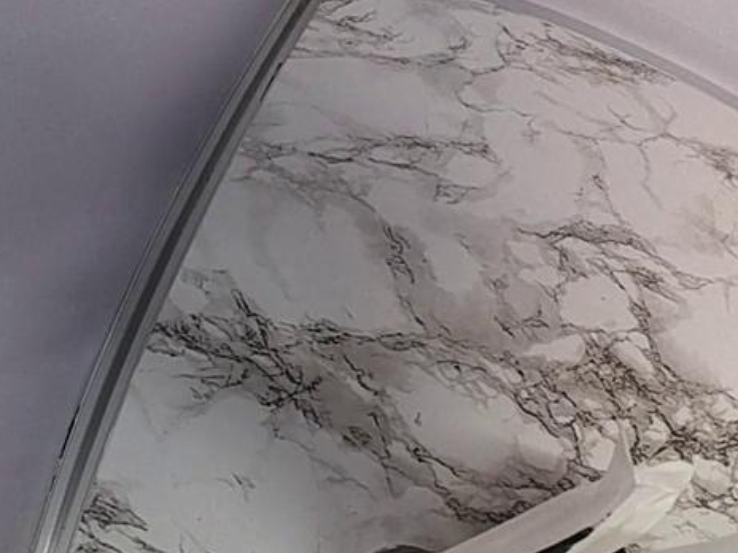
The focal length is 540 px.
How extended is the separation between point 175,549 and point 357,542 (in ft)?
0.353

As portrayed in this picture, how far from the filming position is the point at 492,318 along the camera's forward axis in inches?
12.93

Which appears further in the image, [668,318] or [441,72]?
[441,72]

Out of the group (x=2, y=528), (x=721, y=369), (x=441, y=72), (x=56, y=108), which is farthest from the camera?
(x=441, y=72)

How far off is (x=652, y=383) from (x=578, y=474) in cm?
8.1

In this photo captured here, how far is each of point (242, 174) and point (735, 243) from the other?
37.9cm

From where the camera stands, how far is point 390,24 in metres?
0.407

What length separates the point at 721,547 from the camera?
281 mm

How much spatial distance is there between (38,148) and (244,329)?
16.0 centimetres

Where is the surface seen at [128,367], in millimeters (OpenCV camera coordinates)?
(-153, 57, 315)

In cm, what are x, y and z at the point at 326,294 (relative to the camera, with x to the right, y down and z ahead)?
(-2.6, 1.1, 32.8)

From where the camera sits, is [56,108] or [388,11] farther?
[388,11]

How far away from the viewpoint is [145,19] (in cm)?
27.6

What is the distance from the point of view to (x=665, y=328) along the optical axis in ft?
1.091

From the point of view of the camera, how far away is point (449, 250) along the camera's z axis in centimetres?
34.2

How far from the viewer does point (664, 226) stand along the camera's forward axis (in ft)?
1.177

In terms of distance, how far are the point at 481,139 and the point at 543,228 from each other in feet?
0.258

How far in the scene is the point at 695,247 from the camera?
355 millimetres

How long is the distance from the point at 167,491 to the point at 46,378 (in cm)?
10.4

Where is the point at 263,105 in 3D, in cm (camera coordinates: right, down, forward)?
(-7.6, -12.5, 37.4)

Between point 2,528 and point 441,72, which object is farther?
point 441,72

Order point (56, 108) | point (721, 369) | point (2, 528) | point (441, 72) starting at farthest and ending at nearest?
point (441, 72)
point (721, 369)
point (2, 528)
point (56, 108)

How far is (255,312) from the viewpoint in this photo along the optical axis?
12.70 inches
